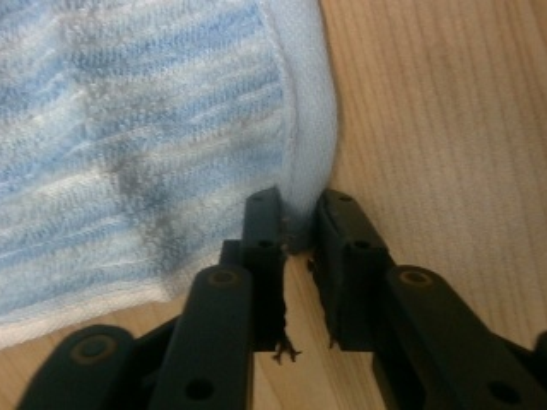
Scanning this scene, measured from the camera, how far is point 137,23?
94 mm

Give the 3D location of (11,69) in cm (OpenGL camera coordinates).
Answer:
(-7.1, 3.7, -9.8)

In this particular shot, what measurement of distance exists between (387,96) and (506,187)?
44 mm

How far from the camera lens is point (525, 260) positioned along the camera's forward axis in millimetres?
114

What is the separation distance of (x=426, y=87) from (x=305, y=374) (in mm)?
98

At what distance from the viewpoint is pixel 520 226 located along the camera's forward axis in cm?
11.1

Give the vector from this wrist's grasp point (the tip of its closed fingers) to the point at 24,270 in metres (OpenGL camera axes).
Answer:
(-0.085, -0.015, -0.003)

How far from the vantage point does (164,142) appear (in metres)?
0.104

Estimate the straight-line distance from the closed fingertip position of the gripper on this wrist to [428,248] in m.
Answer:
0.042

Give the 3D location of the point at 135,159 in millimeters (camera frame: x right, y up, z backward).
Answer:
(-39, 13, -105)

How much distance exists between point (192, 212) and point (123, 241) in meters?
0.027

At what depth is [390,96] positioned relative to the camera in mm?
100

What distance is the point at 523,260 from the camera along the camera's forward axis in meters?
0.114

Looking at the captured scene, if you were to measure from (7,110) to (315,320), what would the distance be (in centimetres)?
11.1

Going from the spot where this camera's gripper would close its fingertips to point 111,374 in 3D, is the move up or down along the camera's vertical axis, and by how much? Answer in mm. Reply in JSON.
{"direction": "down", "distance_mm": 18}

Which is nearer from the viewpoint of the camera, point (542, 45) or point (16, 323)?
point (542, 45)

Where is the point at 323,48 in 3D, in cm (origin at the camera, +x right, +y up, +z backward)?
(1.3, 4.0, -9.4)

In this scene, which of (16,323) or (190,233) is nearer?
(190,233)

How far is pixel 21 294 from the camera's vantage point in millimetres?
118

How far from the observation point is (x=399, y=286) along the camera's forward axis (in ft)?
0.226

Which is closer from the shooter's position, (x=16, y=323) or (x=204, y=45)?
(x=204, y=45)

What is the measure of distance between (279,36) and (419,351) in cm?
6.6

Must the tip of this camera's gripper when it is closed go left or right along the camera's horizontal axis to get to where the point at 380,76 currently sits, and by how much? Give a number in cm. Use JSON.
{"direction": "right", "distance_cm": 2.3}

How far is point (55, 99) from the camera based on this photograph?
99mm

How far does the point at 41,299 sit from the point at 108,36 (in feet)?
0.281
